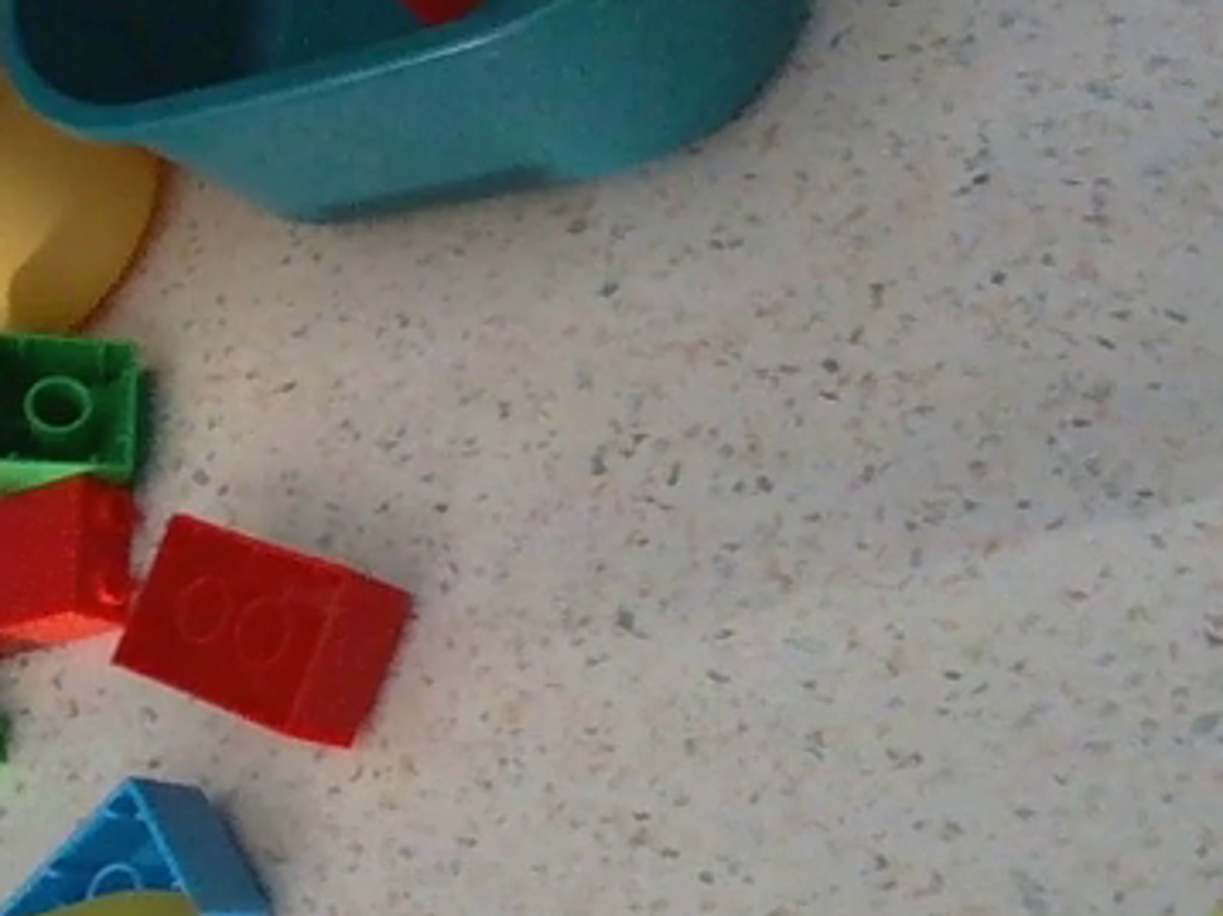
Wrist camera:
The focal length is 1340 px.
(1) Is the red lego seen at <271, 634> narrow enough to fit in the gripper, which opens to 50 mm?
Solution: Yes.
(2) From the blue lego seen at <155, 839>, in which camera directions and by how much does the red lego seen at <271, 634> lie? Left/right, up/down, forward/back please.
Solution: Right by 19 mm, up by 36 mm and forward by 7 mm.
